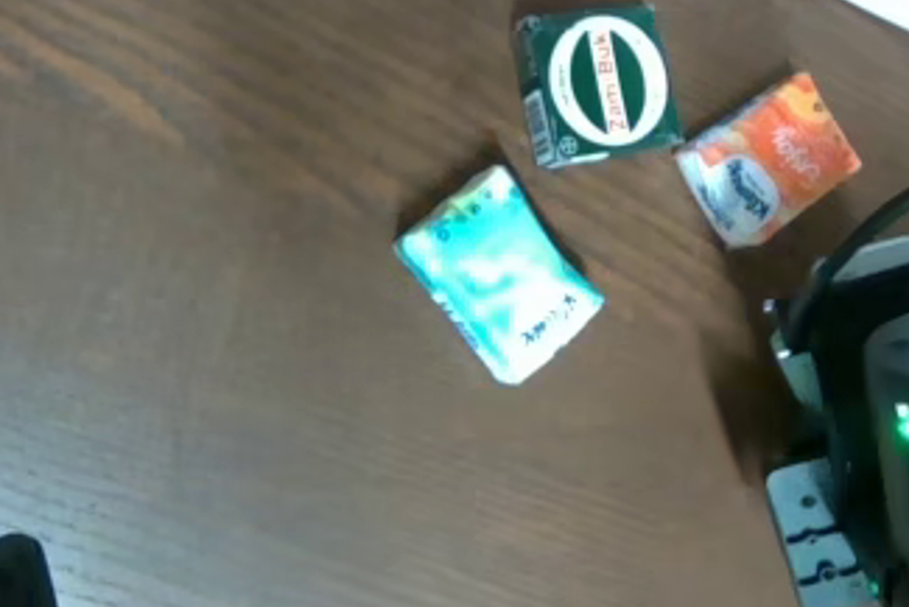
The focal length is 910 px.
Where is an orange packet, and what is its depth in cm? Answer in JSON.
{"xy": [770, 158], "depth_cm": 41.4}
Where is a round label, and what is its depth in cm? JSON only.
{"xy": [608, 71], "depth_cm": 39.3}
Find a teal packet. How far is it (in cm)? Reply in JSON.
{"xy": [485, 261], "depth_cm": 36.0}
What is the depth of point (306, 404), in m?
0.364
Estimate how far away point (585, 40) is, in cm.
39.0
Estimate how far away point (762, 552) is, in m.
0.427
